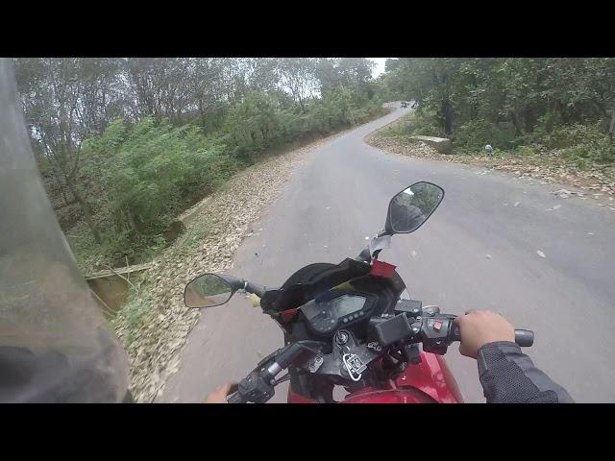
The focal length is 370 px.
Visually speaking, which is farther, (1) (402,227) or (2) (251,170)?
(2) (251,170)

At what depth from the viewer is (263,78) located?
27.5m

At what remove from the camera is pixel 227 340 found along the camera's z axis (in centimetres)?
403

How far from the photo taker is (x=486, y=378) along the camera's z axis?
3.79 ft

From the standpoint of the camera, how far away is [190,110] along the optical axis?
24.0 m

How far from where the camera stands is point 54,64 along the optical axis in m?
9.74

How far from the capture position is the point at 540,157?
28.0ft

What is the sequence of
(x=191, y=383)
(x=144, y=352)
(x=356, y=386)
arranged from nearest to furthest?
(x=356, y=386)
(x=191, y=383)
(x=144, y=352)

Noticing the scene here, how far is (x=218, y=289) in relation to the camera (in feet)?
5.69

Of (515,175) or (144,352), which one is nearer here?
(144,352)

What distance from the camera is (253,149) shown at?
26984 mm

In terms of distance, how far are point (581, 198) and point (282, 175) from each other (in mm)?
11067

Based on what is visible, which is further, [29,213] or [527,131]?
[527,131]

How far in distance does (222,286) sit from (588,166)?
7.82m

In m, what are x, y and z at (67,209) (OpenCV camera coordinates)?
(-7.68, -0.66, 11.88)

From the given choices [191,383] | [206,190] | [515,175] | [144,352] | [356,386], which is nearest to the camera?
[356,386]

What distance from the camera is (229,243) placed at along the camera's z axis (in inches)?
288

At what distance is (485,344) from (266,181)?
13499 millimetres

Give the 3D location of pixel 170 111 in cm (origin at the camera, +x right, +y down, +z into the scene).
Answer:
(-809, -701, 2191)

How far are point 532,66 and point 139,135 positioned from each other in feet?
42.9

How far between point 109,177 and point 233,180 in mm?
8211

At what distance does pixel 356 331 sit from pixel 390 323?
0.18 metres

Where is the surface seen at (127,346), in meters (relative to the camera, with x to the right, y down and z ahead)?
(-2.27, 1.46, 4.68)
